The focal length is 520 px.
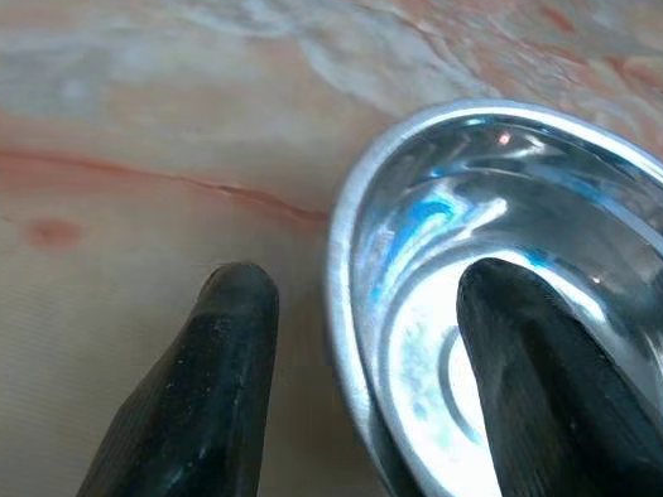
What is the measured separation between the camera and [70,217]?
146 millimetres

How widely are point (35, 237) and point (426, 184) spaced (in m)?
0.11

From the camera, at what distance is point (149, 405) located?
62 millimetres

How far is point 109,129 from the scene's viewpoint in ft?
0.55

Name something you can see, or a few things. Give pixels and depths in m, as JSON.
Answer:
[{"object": "bowl", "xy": [536, 215], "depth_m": 0.169}]

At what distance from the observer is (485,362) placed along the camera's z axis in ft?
0.29

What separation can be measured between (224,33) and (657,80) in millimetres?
275

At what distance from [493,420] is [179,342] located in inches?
2.08

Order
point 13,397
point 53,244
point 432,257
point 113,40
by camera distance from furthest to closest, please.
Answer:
point 113,40 > point 432,257 > point 53,244 > point 13,397

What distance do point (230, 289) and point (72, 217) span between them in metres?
0.08

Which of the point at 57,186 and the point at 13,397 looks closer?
the point at 13,397

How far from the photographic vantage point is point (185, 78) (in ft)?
0.63

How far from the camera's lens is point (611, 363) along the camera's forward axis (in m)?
0.07

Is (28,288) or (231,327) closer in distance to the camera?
(231,327)

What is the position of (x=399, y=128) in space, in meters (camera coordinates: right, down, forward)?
(0.018, -0.032, 0.137)

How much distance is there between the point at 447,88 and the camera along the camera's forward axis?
24.0 cm

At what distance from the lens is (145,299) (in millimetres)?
138

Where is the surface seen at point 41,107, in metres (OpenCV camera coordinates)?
(-0.094, -0.045, 0.165)
